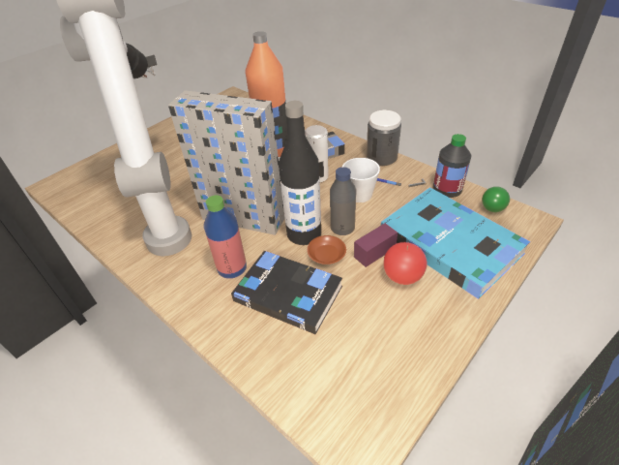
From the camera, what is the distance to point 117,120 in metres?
0.73

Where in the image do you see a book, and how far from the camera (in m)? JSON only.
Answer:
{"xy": [457, 240], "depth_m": 0.839}

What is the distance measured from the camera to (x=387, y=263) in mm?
783

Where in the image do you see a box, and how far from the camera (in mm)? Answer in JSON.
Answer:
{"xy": [231, 156], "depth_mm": 807}

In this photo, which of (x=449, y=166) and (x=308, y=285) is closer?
(x=308, y=285)

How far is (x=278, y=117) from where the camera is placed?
1035 millimetres

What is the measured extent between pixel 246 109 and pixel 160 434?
1.24 m

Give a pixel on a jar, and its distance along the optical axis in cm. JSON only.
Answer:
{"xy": [383, 137], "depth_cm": 102.1}

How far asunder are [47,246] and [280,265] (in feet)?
3.97

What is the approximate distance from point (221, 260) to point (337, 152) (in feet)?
1.55

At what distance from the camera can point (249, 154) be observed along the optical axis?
79.0 centimetres

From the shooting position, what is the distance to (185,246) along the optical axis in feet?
2.96

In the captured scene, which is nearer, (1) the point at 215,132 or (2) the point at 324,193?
(1) the point at 215,132

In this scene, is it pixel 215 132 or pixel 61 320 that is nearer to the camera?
pixel 215 132

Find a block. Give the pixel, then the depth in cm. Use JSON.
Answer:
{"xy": [374, 244], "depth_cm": 82.6}

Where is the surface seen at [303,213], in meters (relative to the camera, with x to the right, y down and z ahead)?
(-0.012, -0.037, 0.835)

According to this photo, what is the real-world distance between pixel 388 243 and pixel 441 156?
248mm

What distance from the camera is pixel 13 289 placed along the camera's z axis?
157.1 cm

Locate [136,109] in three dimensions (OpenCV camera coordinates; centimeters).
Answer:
(-29.9, -21.2, 73.6)

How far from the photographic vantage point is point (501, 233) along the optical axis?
0.85 metres

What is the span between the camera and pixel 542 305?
1.77m
